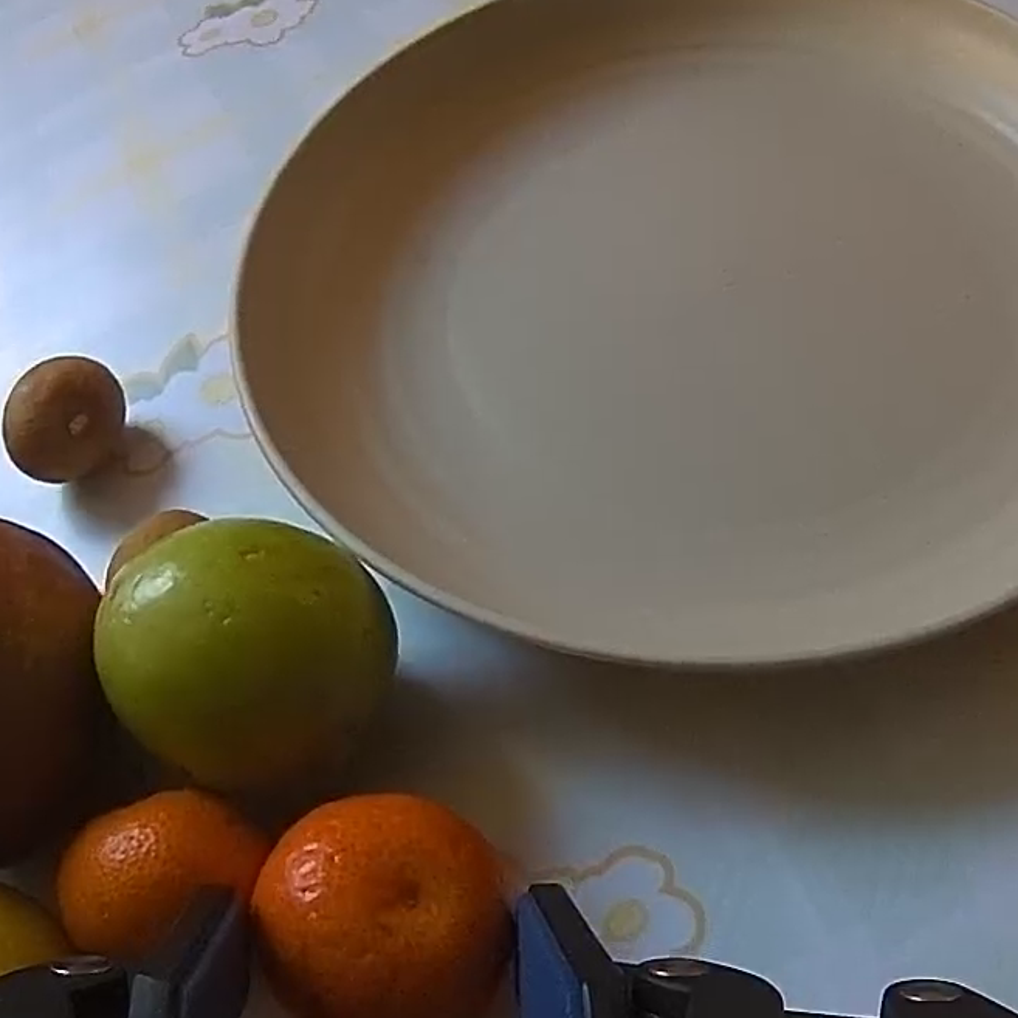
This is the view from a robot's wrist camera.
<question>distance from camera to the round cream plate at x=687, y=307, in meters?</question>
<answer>0.223</answer>
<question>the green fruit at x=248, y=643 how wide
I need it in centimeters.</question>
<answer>4.5</answer>
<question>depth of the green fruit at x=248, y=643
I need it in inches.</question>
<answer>6.7</answer>
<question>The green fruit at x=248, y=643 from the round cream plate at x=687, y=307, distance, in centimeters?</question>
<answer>11.8</answer>
